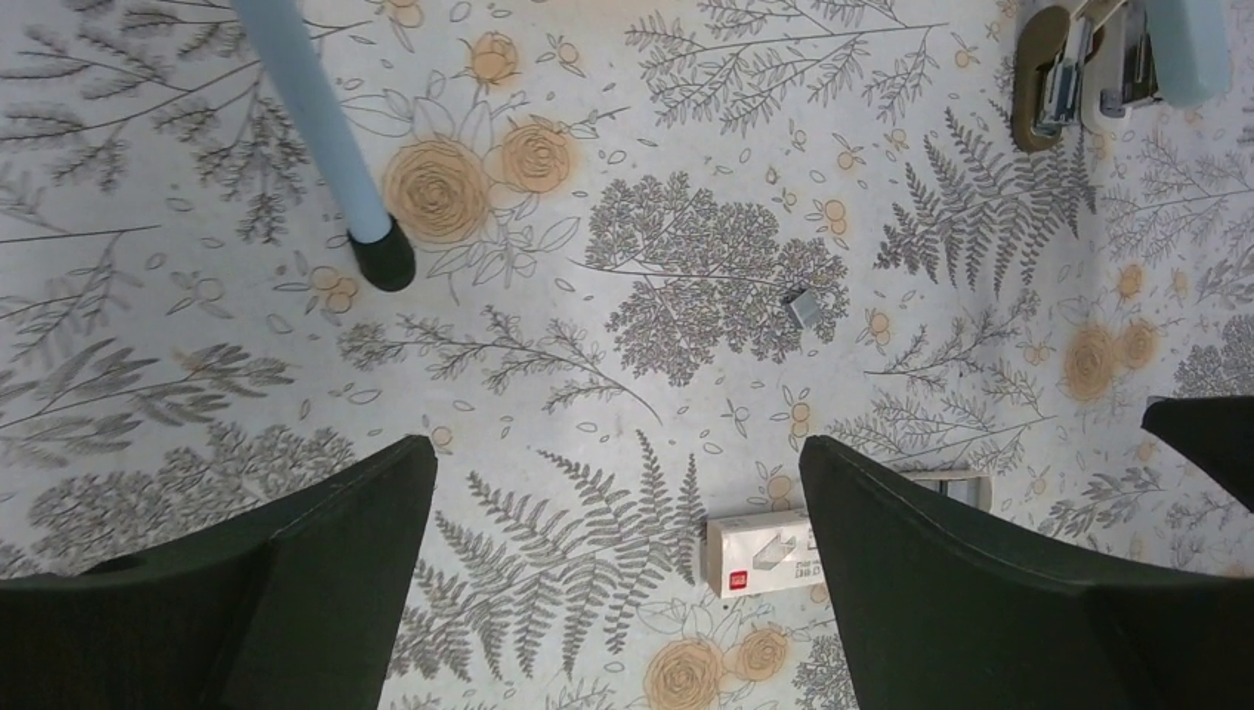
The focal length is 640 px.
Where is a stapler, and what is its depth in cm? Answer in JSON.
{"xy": [1112, 55], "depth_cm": 32.3}
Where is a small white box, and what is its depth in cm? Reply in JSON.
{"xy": [759, 548], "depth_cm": 28.1}
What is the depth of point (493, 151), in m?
0.245
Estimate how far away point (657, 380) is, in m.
0.276
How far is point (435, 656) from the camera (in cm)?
25.4
